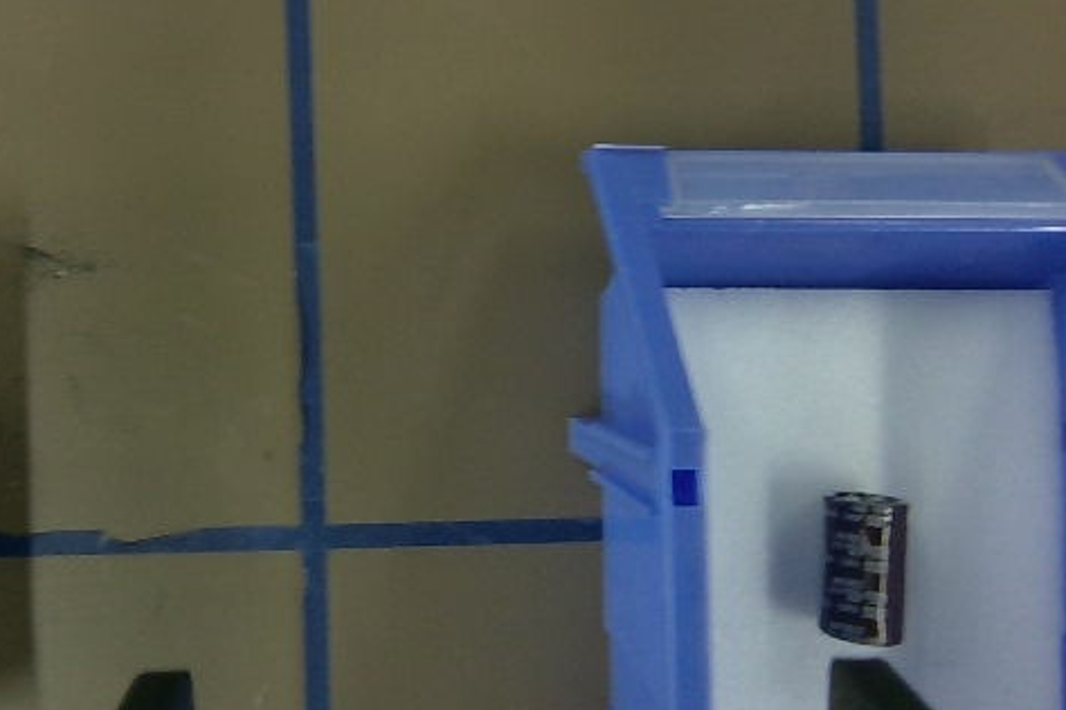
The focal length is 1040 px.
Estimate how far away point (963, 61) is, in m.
0.43
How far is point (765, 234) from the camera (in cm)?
37.6
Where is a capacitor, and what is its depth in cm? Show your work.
Location: (862, 596)
Edge pixels: (860, 643), (868, 492)
Size in the image = √((868 − 860)² + (643 − 492)²) = 151 px
True size ≈ 5.7 cm
Depth = focal length × true size ÷ size in the image = 1040 × 5.7 ÷ 151 = 39.3 cm
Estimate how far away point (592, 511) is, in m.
0.42
